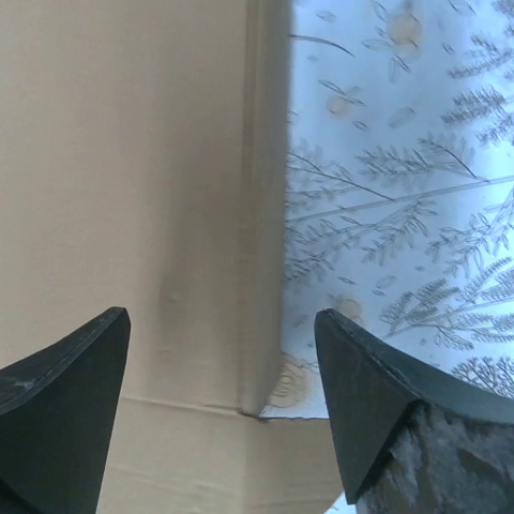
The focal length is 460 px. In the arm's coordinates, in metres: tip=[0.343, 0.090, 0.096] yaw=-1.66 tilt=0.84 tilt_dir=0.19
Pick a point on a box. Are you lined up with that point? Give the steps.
Box: at (38, 141)
Going straight down, the gripper lands at: (248, 303)
Offset right in the picture ≈ -0.092 m
Offset up in the picture ≈ 0.067 m
Picture right, in the arm's axes = (cos(yaw), sin(yaw)) = (cos(-1.66), sin(-1.66)) = (-0.089, -0.996)
Picture up, in the arm's axes = (-sin(yaw), cos(yaw)) = (0.996, -0.089)
Move = offset right × picture right + offset up × picture up = -0.092 × (-0.089, -0.996) + 0.067 × (0.996, -0.089) = (0.075, 0.086) m
New position = tip + move = (0.343, 0.090) + (0.075, 0.086) = (0.418, 0.176) m
Distance to move = √(0.075² + 0.086²) = 0.114 m
Lined up (within 0.02 m)? 0.114 ≥ 0.02, so no
